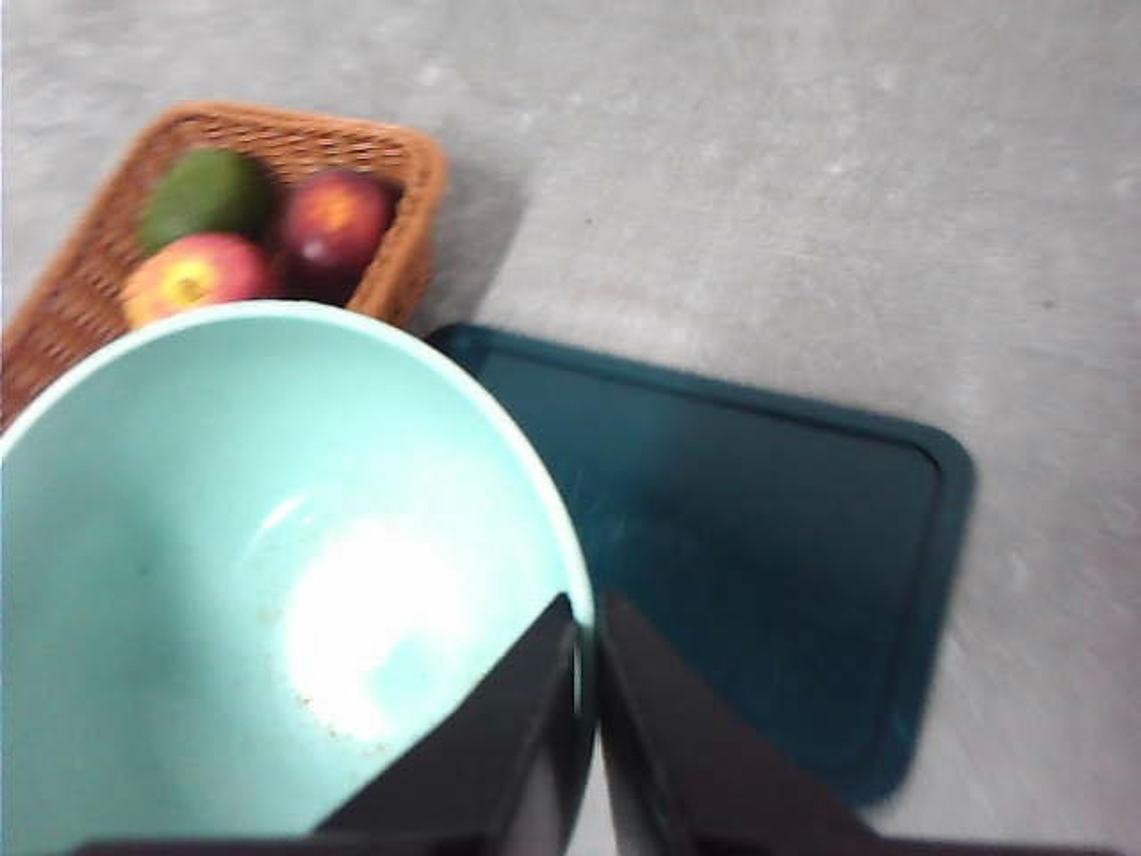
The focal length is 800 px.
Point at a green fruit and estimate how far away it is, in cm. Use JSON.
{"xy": [207, 193], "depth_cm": 40.3}
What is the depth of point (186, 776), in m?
0.166
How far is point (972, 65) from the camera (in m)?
0.420
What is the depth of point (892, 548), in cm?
32.6
